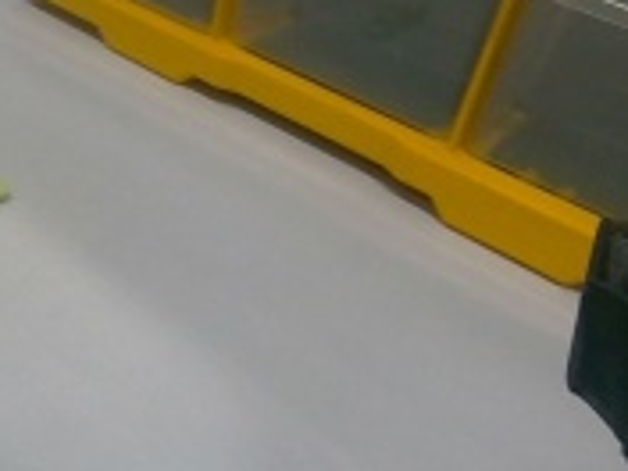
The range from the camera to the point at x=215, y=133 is 34 cm.
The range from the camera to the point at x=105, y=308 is 23 cm.
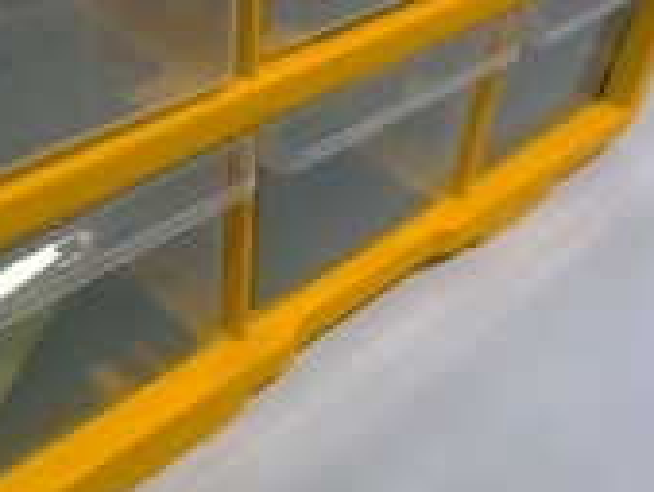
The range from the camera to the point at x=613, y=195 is 40 cm.
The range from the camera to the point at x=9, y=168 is 17 cm.
